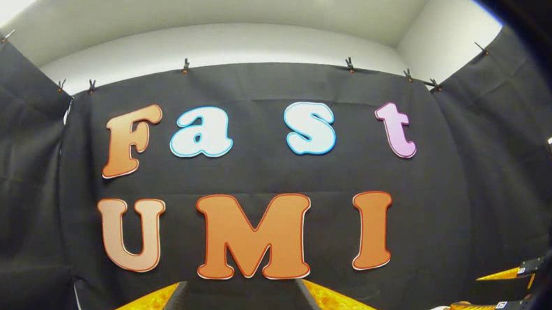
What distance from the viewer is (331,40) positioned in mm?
1258

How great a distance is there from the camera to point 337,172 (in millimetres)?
706

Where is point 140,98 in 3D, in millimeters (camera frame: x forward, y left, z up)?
(879, 613, 328)

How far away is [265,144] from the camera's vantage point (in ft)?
2.494

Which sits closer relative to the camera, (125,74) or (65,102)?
(65,102)

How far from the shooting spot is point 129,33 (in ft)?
3.968

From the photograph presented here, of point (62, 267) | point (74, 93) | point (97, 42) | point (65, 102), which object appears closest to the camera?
point (62, 267)

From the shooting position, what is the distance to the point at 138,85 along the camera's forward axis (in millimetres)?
915

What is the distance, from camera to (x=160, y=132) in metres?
0.800

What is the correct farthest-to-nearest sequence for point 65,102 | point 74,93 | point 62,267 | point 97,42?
1. point 97,42
2. point 74,93
3. point 65,102
4. point 62,267

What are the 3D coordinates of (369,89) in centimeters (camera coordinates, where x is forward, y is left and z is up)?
(86.3, -40.5, 32.5)

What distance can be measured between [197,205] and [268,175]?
26.2 centimetres

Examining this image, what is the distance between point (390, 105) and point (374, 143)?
0.785ft

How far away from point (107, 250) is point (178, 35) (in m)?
1.466

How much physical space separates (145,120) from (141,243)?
1.901 feet

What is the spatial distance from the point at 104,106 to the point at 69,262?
35.38 inches

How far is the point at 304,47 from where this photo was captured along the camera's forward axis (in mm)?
1211

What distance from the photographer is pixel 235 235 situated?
2.089ft

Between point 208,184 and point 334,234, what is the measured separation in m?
0.446

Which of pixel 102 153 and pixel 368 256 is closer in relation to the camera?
pixel 368 256

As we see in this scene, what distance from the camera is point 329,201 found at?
66.5cm

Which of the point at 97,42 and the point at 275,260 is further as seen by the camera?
the point at 97,42

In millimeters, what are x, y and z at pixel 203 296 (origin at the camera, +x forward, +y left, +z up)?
(567, 223, -529)
